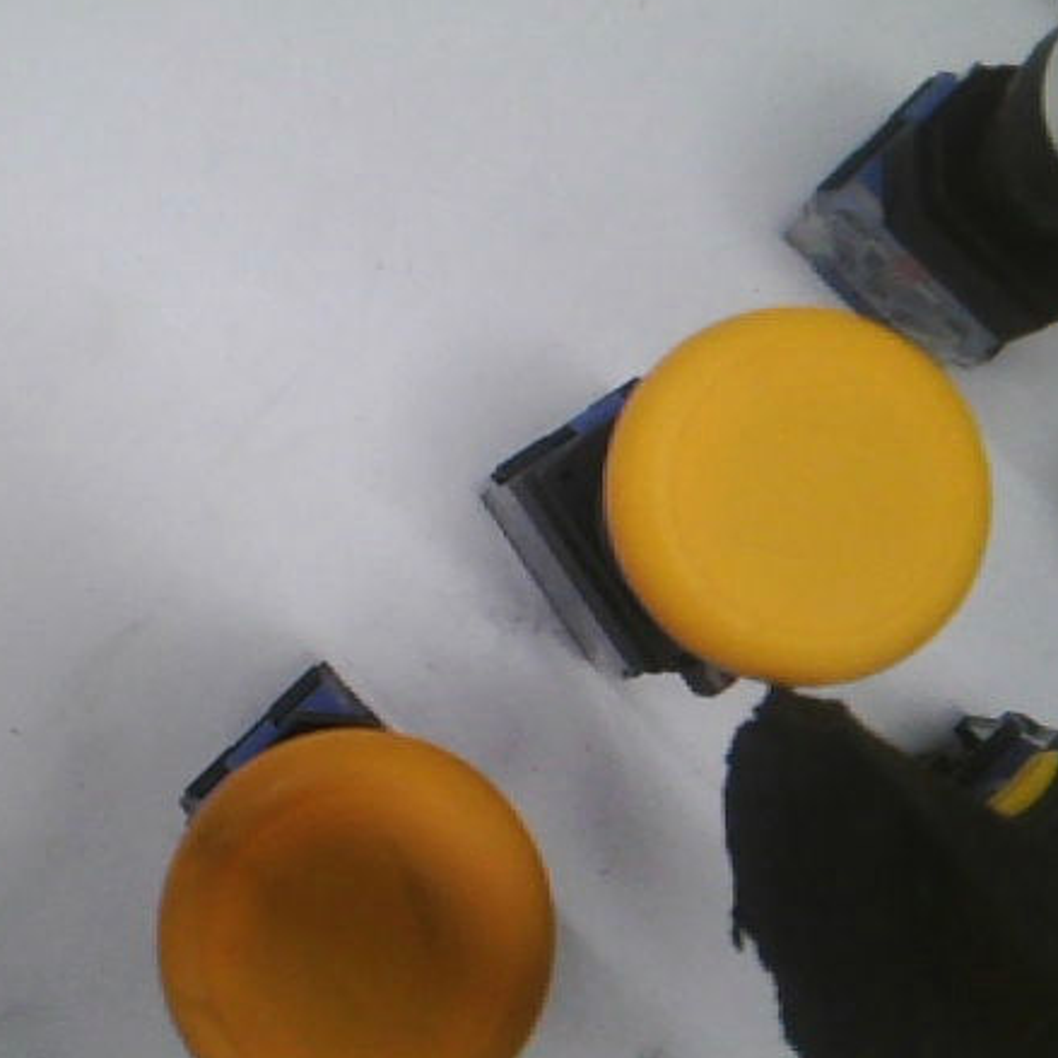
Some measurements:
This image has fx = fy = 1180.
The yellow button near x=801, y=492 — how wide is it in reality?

38 mm

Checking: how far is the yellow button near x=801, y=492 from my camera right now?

117 mm

